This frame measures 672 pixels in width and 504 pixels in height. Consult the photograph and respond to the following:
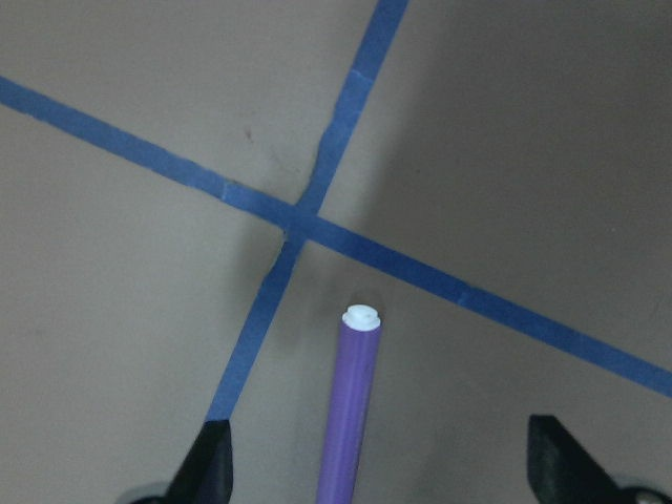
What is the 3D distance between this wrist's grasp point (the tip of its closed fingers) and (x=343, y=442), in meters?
0.047

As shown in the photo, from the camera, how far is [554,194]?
0.596 ft

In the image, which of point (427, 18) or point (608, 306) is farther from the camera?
point (608, 306)

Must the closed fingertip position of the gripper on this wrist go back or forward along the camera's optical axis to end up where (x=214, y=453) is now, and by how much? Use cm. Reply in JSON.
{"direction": "back", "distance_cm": 3.4}

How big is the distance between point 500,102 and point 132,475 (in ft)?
0.733

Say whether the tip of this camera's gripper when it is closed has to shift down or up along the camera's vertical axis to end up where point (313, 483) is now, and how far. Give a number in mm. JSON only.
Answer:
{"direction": "down", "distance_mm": 46}

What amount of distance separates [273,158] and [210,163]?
24mm

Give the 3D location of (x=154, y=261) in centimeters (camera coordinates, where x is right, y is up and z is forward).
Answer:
(-7.4, -0.3, 19.6)

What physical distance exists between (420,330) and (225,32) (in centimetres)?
13.5

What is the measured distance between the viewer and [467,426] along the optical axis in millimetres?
208

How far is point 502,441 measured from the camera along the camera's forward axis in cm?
20.9

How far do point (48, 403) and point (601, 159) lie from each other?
24.9 centimetres

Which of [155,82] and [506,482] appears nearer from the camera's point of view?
[155,82]

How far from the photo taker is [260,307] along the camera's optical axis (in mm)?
199

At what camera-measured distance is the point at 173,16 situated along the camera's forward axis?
172mm

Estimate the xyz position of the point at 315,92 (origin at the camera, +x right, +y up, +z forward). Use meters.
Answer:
(-0.008, 0.058, 0.177)

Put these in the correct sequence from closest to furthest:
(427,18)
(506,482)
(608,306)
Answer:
(427,18) < (608,306) < (506,482)

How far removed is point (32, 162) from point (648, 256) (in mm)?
240

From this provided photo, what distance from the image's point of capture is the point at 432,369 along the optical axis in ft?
0.663

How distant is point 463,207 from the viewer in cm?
18.4

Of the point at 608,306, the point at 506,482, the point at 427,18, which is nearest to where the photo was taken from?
the point at 427,18

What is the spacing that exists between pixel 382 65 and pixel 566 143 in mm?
72

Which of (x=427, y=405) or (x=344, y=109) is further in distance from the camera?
(x=427, y=405)

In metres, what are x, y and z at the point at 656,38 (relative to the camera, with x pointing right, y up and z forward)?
(0.109, 0.074, 0.166)

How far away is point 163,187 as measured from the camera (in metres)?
0.188

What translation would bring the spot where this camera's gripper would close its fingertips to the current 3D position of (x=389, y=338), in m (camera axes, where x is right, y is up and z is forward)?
(0.008, 0.023, 0.039)

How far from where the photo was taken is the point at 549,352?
0.648 feet
